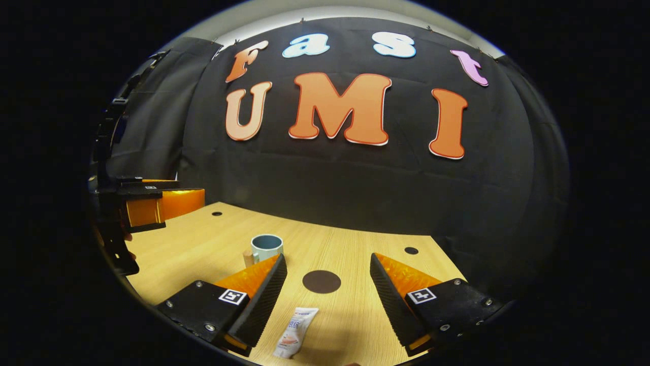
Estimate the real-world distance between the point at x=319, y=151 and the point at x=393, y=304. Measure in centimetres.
Straight line: 59.7 centimetres.
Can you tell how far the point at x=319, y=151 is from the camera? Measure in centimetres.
Around 61.2 centimetres.
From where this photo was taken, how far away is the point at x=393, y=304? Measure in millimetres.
70 millimetres.
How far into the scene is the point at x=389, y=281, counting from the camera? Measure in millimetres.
Somewhere near 90 millimetres.
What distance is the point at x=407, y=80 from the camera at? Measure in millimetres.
I'd say 429 millimetres.
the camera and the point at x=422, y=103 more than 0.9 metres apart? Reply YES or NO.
NO.
